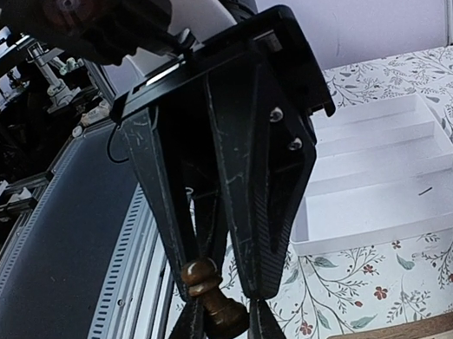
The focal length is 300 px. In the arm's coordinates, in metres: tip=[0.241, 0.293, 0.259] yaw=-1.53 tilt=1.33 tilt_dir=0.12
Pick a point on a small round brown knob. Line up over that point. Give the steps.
Small round brown knob: at (226, 314)
Spot straight below the gripper: (226, 312)
Offset right in the picture ≈ 0.003 m
Offset up in the picture ≈ -0.004 m
Picture right, in the arm's axes = (cos(yaw), sin(yaw)) = (cos(-1.53), sin(-1.53)) = (0.041, -0.999)
Picture up, in the arm's axes = (-sin(yaw), cos(yaw)) = (0.999, 0.041)
Move = offset right × picture right + offset up × picture up = 0.003 × (0.041, -0.999) + (-0.004) × (0.999, 0.041) = (-0.004, -0.003) m
Goal = tip + move = (0.241, 0.293) + (-0.004, -0.003) = (0.237, 0.290) m
Length of the move = √((-0.004)² + (-0.003)²) = 0.005 m
Already lined up (within 0.02 m)? 0.005 < 0.02, so yes
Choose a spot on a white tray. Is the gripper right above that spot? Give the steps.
White tray: at (386, 150)
Spot straight below the gripper: (226, 312)
Offset right in the picture ≈ 0.200 m
Offset up in the picture ≈ 0.304 m
Picture right, in the arm's axes = (cos(yaw), sin(yaw)) = (cos(-1.53), sin(-1.53)) = (0.041, -0.999)
Picture up, in the arm's axes = (-sin(yaw), cos(yaw)) = (0.999, 0.041)
Move = offset right × picture right + offset up × picture up = 0.200 × (0.041, -0.999) + 0.304 × (0.999, 0.041) = (0.312, -0.187) m
Goal = tip + move = (0.241, 0.293) + (0.312, -0.187) = (0.553, 0.106) m
Length of the move = √(0.312² + (-0.187)²) = 0.364 m
Lined up (within 0.02 m)? 0.364 ≥ 0.02, so no
